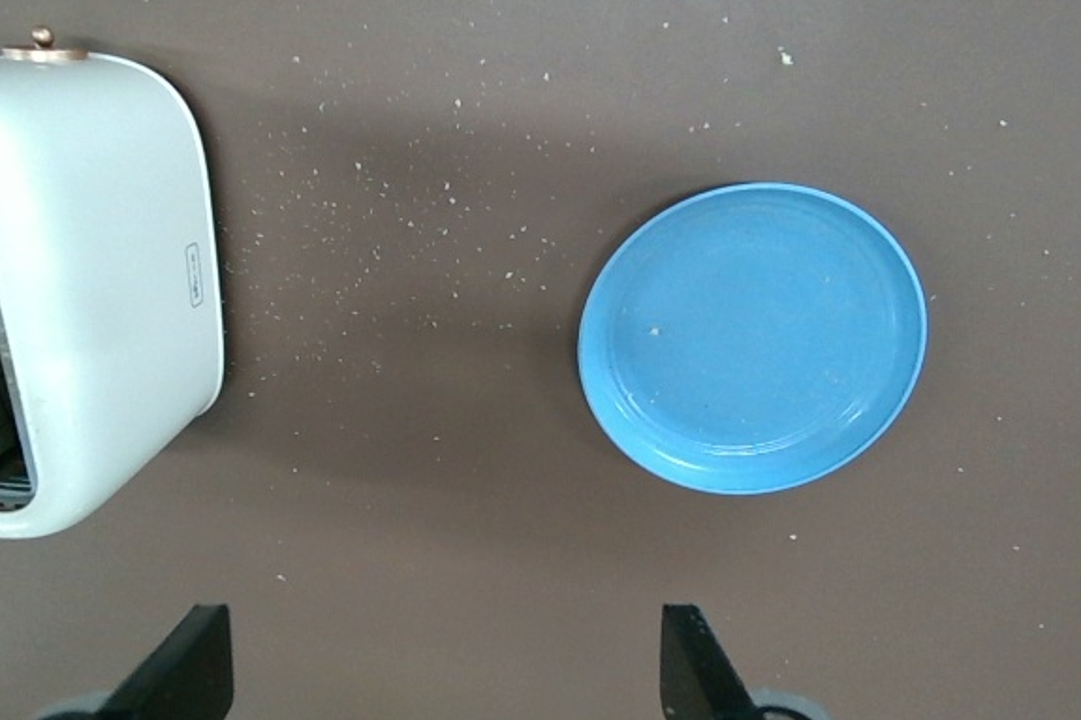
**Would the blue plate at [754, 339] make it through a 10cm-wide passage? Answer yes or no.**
no

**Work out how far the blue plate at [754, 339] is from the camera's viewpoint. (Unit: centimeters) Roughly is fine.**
Depth: 44cm.

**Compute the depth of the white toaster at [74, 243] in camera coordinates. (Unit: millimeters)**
Depth: 316mm.

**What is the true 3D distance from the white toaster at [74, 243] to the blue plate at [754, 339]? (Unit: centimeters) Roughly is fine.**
My estimate is 37cm.

